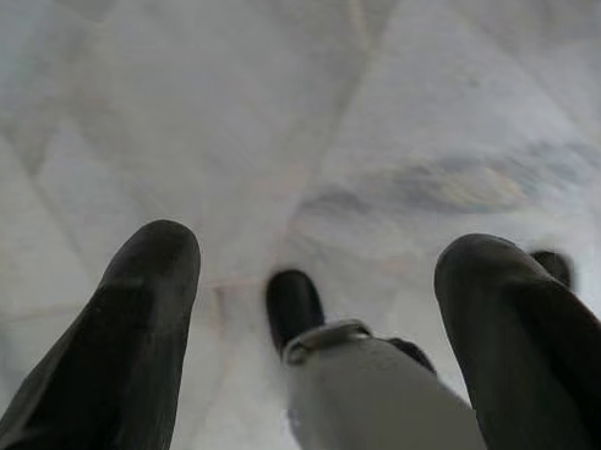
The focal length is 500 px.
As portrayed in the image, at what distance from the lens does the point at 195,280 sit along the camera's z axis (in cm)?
10.3

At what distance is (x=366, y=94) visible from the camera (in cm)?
63.3

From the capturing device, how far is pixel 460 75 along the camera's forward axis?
636 mm

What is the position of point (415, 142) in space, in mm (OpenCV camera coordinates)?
(145, -105, 637)

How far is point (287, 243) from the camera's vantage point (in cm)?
63.7

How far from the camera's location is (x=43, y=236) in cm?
62.8

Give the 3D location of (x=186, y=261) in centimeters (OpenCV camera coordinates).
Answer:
(-2.2, 0.7, 9.5)

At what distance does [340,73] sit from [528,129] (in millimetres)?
250

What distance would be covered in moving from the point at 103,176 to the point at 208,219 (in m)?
0.15

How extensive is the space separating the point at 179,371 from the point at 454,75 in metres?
0.62

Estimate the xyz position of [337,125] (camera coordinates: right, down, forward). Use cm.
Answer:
(4.6, -12.7, 63.3)

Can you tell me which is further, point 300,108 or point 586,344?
point 300,108

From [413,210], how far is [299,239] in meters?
0.15

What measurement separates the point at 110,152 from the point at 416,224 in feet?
1.32

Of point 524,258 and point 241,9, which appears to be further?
point 241,9

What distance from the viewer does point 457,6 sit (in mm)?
633

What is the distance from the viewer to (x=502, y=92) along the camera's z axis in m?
0.64

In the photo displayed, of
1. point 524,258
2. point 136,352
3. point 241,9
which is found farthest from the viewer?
point 241,9

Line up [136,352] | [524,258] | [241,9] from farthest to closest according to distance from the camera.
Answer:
[241,9]
[524,258]
[136,352]

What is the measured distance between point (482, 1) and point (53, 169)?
58.8cm

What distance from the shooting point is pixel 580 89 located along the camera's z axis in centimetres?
64.3

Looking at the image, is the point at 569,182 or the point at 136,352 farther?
the point at 569,182

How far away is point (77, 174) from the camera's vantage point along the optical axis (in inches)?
24.61
